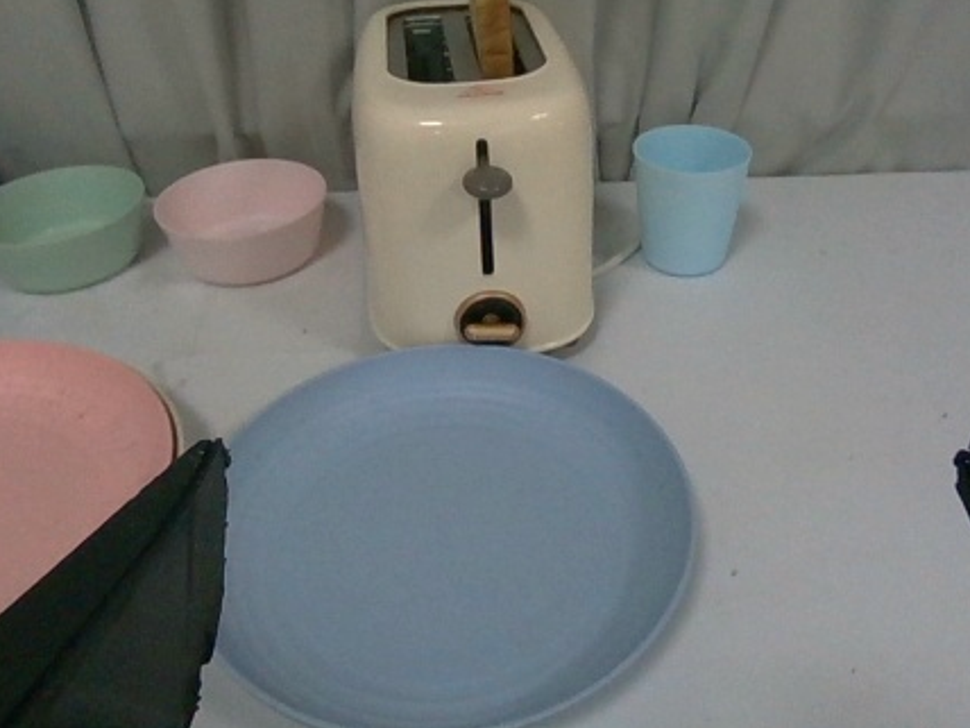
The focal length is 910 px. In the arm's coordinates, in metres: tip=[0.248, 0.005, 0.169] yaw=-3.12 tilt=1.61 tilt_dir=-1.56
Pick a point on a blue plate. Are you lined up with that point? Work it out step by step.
Blue plate: pixel (440, 527)
Going straight down, the gripper lands: below the image
Error right in the image ≈ -0.037 m
Error up in the image ≈ 0.238 m
Image right, in the arm's axes = (cos(yaw), sin(yaw)) = (cos(-3.12), sin(-3.12)) = (-1.000, -0.022)
Image up, in the arm's axes = (-sin(yaw), cos(yaw)) = (0.022, -1.000)
Move = error right × image right + error up × image up = -0.037 × (-1.000, -0.022) + 0.238 × (0.022, -1.000) = (0.042, -0.237) m
New position = tip + move = (0.248, 0.005) + (0.042, -0.237) = (0.290, -0.232) m
Length of the move = √(0.042² + (-0.237)²) = 0.241 m
Lined up (within 0.02 m)? 0.241 ≥ 0.02, so no
